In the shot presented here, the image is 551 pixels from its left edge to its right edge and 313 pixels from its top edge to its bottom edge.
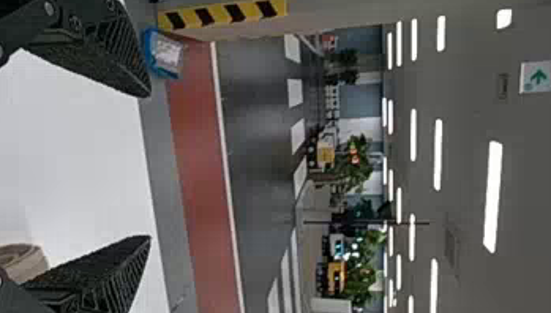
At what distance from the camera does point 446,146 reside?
558.6 centimetres

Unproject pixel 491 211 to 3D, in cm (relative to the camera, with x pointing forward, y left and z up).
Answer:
(378.3, -243.2, -61.4)

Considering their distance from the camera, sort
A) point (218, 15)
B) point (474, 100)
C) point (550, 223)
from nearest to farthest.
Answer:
point (218, 15) → point (550, 223) → point (474, 100)

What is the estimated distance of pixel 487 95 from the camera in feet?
12.953

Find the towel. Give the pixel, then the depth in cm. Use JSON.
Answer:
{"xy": [22, 258], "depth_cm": 34.3}

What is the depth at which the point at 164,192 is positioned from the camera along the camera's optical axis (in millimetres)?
2138

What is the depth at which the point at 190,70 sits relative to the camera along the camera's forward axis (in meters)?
2.551

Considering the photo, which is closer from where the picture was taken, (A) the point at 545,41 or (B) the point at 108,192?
(B) the point at 108,192

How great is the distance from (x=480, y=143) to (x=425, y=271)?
3939 mm

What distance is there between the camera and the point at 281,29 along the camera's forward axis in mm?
2511

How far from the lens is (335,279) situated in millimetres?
9030

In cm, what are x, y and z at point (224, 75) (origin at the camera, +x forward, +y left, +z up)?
(327.6, 47.9, 77.1)

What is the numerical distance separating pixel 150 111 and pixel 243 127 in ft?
5.999

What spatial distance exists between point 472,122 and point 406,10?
2872 millimetres

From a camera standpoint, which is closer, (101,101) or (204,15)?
(101,101)

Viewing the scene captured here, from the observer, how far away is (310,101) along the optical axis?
9925mm

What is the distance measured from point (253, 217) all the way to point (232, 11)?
2.548m

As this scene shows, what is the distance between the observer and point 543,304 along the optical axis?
2799 millimetres
